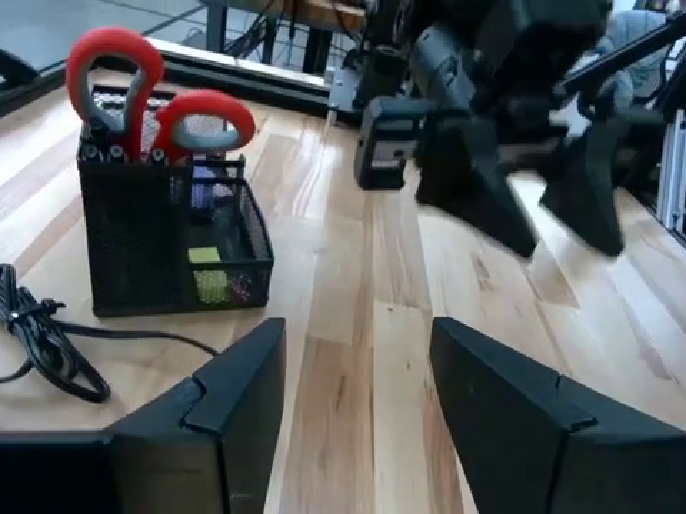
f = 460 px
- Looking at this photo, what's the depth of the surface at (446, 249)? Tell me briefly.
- About 41.0 cm from the camera.
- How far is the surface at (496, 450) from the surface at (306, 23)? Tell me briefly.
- Straight line: 155.9 cm.
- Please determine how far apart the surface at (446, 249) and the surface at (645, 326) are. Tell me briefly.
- I get 17.0 cm.
